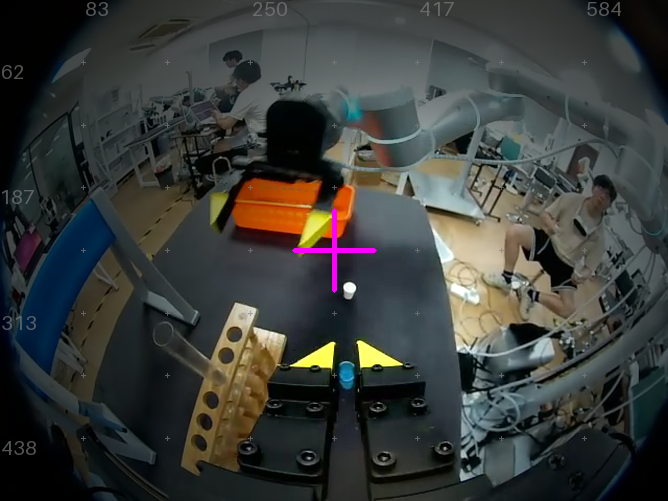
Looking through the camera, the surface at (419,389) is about 7.1 cm away.
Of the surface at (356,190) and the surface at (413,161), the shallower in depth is the surface at (413,161).
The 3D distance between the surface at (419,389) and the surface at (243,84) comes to 208.1 cm.
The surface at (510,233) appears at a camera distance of 125.0 cm.
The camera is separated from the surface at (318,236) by 20.3 cm.
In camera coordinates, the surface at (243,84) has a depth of 123.1 cm.
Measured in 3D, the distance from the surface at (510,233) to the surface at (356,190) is 128.9 cm.
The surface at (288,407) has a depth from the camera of 6.6 cm.
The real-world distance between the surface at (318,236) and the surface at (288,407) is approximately 15.7 cm.
